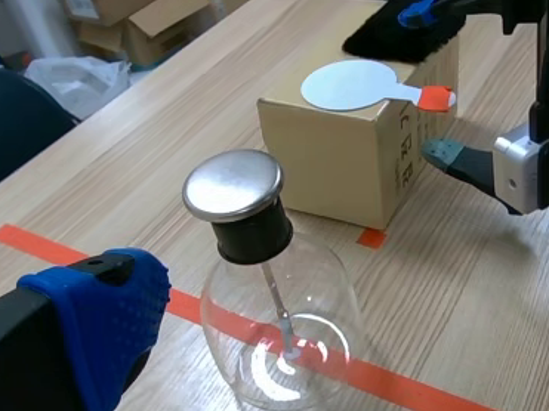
measured depth of the spot at (181, 349): 40 cm
the spot at (351, 401) → the spot at (193, 90) length: 44 cm
farther object (the spot at (342, 184) | the spot at (253, 65)): The spot at (253, 65)
range to the spot at (351, 401): 34 cm
